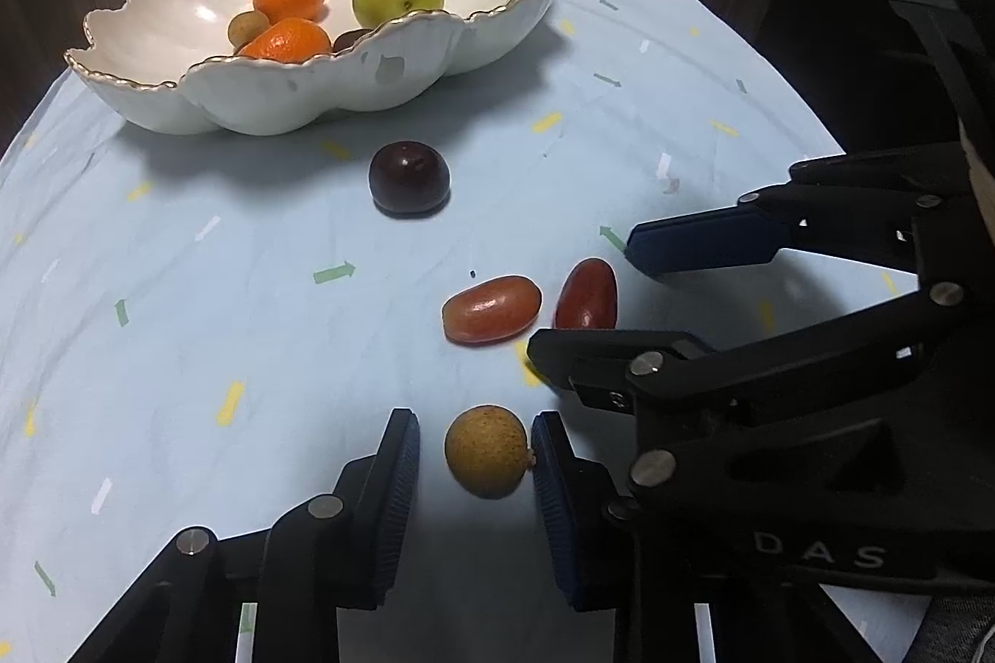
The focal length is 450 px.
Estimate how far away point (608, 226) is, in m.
0.16
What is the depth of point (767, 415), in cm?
6.6
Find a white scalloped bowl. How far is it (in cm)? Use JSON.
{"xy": [158, 59], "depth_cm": 19.2}
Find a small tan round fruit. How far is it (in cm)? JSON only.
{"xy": [489, 458], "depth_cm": 10.7}
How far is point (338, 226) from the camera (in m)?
0.16
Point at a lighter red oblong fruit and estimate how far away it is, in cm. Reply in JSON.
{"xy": [498, 309], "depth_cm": 13.3}
